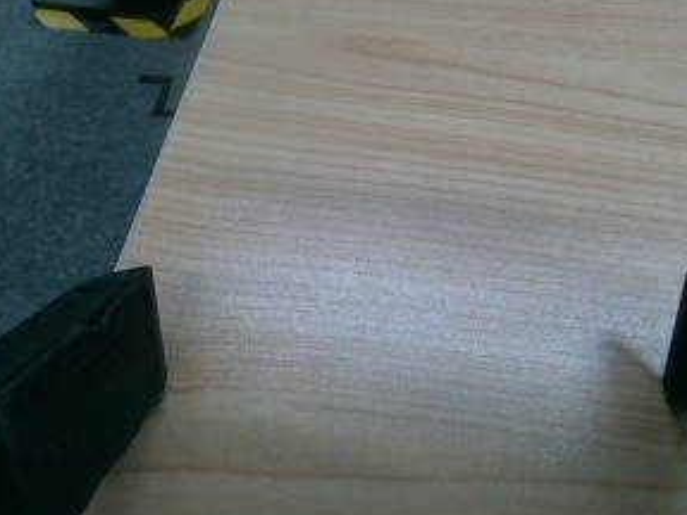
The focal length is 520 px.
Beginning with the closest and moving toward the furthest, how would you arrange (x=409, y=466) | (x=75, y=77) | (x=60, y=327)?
(x=60, y=327), (x=409, y=466), (x=75, y=77)

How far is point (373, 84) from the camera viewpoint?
13.0 cm

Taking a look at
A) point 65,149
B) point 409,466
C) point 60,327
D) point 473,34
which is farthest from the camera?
point 65,149

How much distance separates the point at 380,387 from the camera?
97 millimetres

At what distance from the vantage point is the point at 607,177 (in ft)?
0.38

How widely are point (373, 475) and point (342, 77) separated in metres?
0.09

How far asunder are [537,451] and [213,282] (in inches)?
2.77

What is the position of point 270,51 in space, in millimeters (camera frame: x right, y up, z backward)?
(-19, 54, -137)

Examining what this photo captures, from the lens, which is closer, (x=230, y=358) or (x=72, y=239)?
(x=230, y=358)

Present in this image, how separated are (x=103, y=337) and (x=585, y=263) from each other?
0.298ft

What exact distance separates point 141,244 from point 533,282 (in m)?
0.08

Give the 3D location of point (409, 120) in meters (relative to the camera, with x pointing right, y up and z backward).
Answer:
(0.016, 0.033, -0.125)

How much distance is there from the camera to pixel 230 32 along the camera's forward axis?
0.14 meters

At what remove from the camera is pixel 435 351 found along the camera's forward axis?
0.10 m

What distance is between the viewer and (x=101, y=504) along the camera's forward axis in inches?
3.55

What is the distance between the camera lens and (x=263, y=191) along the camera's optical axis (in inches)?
4.62

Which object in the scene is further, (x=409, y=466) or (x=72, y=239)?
(x=72, y=239)

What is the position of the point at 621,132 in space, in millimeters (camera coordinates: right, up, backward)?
(66, 30, -121)

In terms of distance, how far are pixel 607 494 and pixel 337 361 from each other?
0.173ft

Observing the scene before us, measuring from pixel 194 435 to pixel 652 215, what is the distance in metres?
0.10

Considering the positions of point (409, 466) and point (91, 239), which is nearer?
point (409, 466)

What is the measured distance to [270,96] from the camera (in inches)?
5.11

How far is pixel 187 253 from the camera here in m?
0.11
